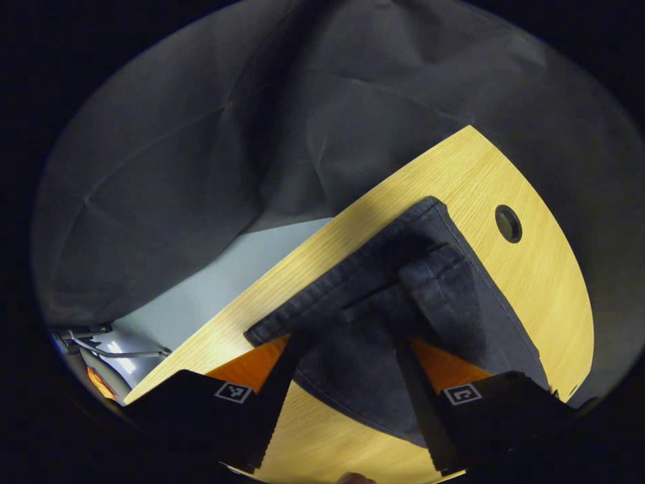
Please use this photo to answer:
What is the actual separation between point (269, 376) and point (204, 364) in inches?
4.13

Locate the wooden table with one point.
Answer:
[545, 296]

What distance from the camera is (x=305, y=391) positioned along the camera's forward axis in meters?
0.136

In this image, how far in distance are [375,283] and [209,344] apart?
15.3 centimetres

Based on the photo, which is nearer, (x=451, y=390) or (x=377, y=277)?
(x=451, y=390)

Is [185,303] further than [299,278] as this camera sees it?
Yes

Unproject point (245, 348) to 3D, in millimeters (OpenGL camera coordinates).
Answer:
(-65, -95, -145)

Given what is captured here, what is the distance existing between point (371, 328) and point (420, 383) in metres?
0.080

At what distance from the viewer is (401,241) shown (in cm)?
16.8

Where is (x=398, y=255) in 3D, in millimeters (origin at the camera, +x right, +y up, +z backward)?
(62, -13, -166)

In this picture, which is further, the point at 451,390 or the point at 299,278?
the point at 299,278

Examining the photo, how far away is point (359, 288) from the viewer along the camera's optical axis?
0.526ft

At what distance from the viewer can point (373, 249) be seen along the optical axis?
0.166 meters

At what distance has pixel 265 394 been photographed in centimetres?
6.8

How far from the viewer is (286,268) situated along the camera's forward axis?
163 millimetres

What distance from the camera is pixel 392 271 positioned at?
0.538 feet

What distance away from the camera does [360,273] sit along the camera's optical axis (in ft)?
0.532

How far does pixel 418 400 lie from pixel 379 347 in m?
0.083
